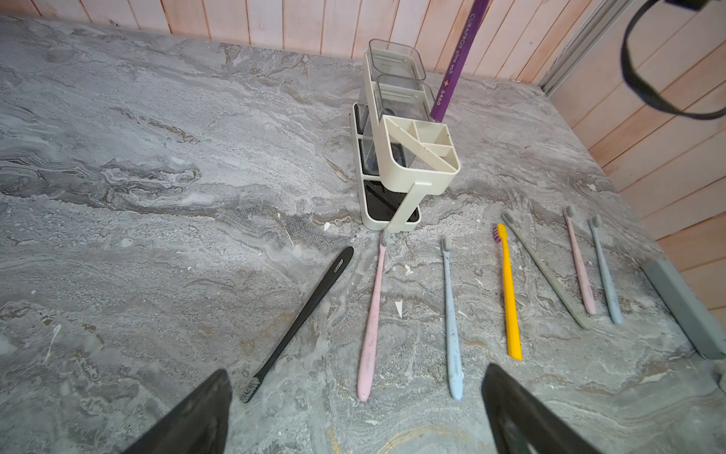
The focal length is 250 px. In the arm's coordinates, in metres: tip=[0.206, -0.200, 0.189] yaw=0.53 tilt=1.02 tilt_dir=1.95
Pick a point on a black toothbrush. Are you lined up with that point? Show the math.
Black toothbrush: pixel (307, 310)
Spot straight below the gripper: (314, 387)
Error right in the image ~ -0.014 m
Error up in the image ~ 0.067 m
Image right, in the arm's axes = (cos(yaw), sin(yaw)) = (cos(0.53), sin(0.53)) = (0.863, 0.506)
Image up, in the arm's axes = (-sin(yaw), cos(yaw)) = (-0.506, 0.863)
Move = error right * image right + error up * image up = -0.014 * (0.863, 0.506) + 0.067 * (-0.506, 0.863) = (-0.046, 0.051) m
New position = tip + move = (0.206, -0.200) + (-0.046, 0.051) = (0.160, -0.149) m
Length of the move = sqrt((-0.046)**2 + 0.051**2) = 0.069 m
Lined up (within 0.02 m)? 0.069 >= 0.02, so no
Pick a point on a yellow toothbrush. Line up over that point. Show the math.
Yellow toothbrush: pixel (510, 298)
Spot straight below the gripper: (314, 387)
Error right in the image ~ 0.243 m
Error up in the image ~ 0.092 m
Image right, in the arm's axes = (cos(yaw), sin(yaw)) = (cos(0.53), sin(0.53)) = (0.863, 0.506)
Image up, in the arm's axes = (-sin(yaw), cos(yaw)) = (-0.506, 0.863)
Move = error right * image right + error up * image up = 0.243 * (0.863, 0.506) + 0.092 * (-0.506, 0.863) = (0.163, 0.202) m
New position = tip + move = (0.206, -0.200) + (0.163, 0.202) = (0.369, 0.002) m
Length of the move = sqrt(0.163**2 + 0.202**2) = 0.260 m
Already lined up (within 0.02 m)? 0.260 >= 0.02, so no
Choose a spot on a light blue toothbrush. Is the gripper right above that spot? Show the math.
Light blue toothbrush: pixel (450, 315)
Spot straight below the gripper: (314, 387)
Error right in the image ~ 0.155 m
Error up in the image ~ 0.069 m
Image right, in the arm's axes = (cos(yaw), sin(yaw)) = (cos(0.53), sin(0.53)) = (0.863, 0.506)
Image up, in the arm's axes = (-sin(yaw), cos(yaw)) = (-0.506, 0.863)
Move = error right * image right + error up * image up = 0.155 * (0.863, 0.506) + 0.069 * (-0.506, 0.863) = (0.099, 0.138) m
New position = tip + move = (0.206, -0.200) + (0.099, 0.138) = (0.305, -0.062) m
Length of the move = sqrt(0.099**2 + 0.138**2) = 0.170 m
Lined up (within 0.02 m)? 0.170 >= 0.02, so no
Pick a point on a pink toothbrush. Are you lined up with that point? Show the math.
Pink toothbrush: pixel (373, 310)
Spot straight below the gripper: (314, 387)
Error right in the image ~ 0.059 m
Error up in the image ~ 0.071 m
Image right, in the arm's axes = (cos(yaw), sin(yaw)) = (cos(0.53), sin(0.53)) = (0.863, 0.506)
Image up, in the arm's axes = (-sin(yaw), cos(yaw)) = (-0.506, 0.863)
Move = error right * image right + error up * image up = 0.059 * (0.863, 0.506) + 0.071 * (-0.506, 0.863) = (0.015, 0.091) m
New position = tip + move = (0.206, -0.200) + (0.015, 0.091) = (0.221, -0.109) m
Length of the move = sqrt(0.015**2 + 0.091**2) = 0.092 m
Lined up (within 0.02 m)? 0.092 >= 0.02, so no
